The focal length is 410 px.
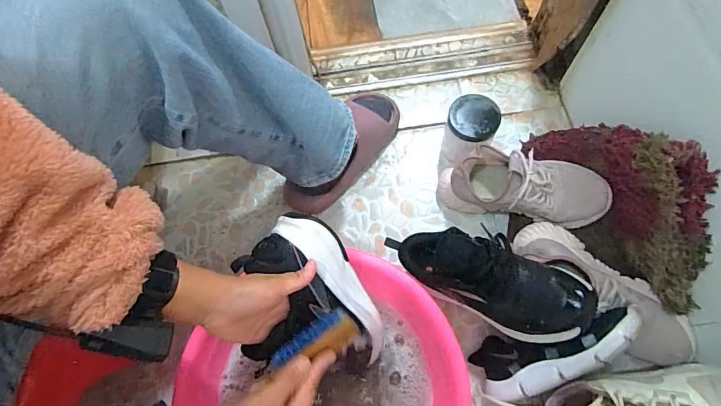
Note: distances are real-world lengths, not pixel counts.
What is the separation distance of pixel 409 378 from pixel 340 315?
0.614 feet

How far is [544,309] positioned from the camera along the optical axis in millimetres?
508

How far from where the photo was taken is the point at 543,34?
2.479 feet

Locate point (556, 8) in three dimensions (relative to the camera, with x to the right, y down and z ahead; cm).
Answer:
(33.7, -33.5, 70.3)

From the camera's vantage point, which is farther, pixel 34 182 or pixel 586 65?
pixel 586 65

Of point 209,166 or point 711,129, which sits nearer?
point 711,129

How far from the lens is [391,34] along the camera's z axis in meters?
0.86

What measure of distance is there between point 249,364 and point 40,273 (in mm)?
340

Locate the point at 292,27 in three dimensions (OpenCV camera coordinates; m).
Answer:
(-0.108, -0.276, 0.643)

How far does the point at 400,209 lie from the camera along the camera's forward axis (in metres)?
0.71

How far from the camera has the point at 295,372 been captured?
424 mm

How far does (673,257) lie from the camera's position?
0.49 m

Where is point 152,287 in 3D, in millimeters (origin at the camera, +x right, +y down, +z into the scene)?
(-193, 78, 378)

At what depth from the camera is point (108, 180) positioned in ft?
1.19

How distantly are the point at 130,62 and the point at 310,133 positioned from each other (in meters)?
0.24

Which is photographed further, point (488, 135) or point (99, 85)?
point (488, 135)

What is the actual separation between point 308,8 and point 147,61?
612 mm

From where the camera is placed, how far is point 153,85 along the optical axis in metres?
0.38

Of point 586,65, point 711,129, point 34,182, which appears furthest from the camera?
point 586,65

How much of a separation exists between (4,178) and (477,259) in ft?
1.55

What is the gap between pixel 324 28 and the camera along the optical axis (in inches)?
34.26

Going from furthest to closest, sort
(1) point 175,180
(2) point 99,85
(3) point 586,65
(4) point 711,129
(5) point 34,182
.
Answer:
1. (1) point 175,180
2. (3) point 586,65
3. (4) point 711,129
4. (2) point 99,85
5. (5) point 34,182

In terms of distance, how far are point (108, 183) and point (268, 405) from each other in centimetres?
25.7
